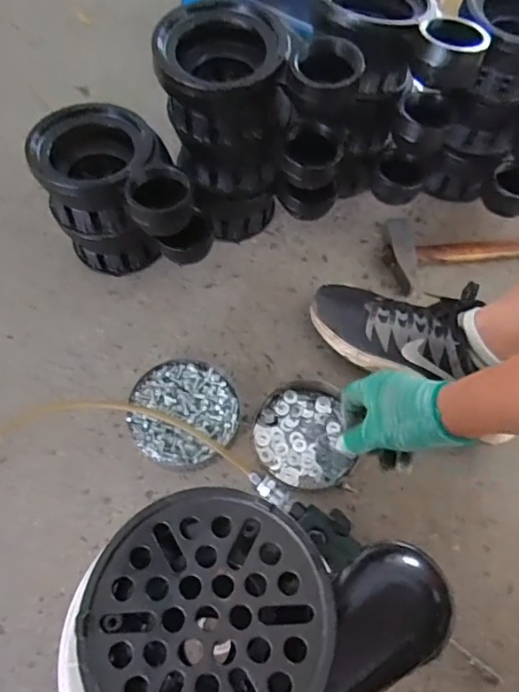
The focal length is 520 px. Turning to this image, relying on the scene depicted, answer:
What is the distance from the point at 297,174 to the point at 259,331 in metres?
0.210

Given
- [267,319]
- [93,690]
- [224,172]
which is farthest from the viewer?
[267,319]

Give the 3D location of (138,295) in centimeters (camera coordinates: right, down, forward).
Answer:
(-16.7, -7.0, 71.6)

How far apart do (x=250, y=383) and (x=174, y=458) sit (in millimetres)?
136

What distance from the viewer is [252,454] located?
62.0 cm

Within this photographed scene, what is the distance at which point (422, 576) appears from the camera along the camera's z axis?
0.332 meters

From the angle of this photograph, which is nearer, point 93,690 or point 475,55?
point 93,690

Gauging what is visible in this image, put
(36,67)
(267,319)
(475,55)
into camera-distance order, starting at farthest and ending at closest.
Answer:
(36,67)
(267,319)
(475,55)

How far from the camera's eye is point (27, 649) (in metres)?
0.528

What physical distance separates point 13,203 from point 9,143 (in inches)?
4.75

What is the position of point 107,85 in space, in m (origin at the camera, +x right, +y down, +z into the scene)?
(-0.272, -0.467, 0.926)

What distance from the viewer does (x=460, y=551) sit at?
58.6 cm

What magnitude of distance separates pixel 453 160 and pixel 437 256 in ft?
0.463

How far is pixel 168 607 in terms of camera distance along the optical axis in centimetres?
28.0

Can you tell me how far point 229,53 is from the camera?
0.601m

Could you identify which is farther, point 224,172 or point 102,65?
point 102,65

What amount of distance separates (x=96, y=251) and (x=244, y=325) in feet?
0.724

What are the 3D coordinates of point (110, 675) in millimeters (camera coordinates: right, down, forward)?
(-76, 169, 265)

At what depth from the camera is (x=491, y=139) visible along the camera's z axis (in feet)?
2.340

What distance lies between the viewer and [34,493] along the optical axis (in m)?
0.592

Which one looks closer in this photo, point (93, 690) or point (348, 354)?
point (93, 690)

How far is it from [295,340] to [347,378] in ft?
0.284

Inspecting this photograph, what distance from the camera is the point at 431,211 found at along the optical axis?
806 mm
